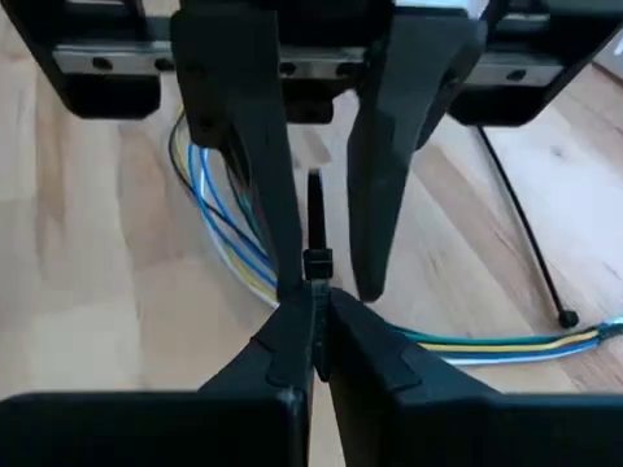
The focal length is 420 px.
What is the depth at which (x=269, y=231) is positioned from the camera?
111mm

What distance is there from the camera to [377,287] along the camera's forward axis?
112 millimetres

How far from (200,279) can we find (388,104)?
0.421 feet

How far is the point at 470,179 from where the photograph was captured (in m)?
0.28

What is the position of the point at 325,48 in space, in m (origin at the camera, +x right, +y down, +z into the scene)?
(0.004, -0.061, 0.139)

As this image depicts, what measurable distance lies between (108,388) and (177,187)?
11.8 centimetres

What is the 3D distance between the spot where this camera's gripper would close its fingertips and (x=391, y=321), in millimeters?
104

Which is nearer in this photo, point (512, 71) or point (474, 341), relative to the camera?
point (512, 71)

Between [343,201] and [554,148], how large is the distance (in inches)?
6.57

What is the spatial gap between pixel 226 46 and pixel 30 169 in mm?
190

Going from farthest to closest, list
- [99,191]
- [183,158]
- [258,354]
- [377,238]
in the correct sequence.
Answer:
1. [183,158]
2. [99,191]
3. [377,238]
4. [258,354]

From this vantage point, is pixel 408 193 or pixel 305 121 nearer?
pixel 305 121

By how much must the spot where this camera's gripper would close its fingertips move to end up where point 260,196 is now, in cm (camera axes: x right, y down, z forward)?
(-1.6, -2.9, 0.2)

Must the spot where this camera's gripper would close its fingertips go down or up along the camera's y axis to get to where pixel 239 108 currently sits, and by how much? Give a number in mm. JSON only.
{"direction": "up", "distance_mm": 54}

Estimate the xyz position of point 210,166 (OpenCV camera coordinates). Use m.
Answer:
(-0.063, -0.041, 0.256)

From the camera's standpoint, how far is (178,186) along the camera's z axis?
0.24m

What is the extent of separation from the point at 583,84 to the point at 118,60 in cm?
37.8

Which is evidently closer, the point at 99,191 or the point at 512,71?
the point at 512,71

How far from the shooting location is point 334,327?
8.6cm

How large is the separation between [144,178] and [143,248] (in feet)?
0.17

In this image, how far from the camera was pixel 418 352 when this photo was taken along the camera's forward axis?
0.232ft

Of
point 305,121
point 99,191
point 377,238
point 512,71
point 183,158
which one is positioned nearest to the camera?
point 377,238

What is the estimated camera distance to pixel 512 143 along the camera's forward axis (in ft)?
1.00

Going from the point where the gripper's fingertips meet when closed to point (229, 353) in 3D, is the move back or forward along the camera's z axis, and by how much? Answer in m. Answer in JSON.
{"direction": "forward", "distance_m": 0.075}

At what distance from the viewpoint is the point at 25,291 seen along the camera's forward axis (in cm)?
18.9

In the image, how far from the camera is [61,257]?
0.20 metres

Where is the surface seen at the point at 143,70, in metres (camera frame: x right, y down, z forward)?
(-0.057, -0.055, 0.139)
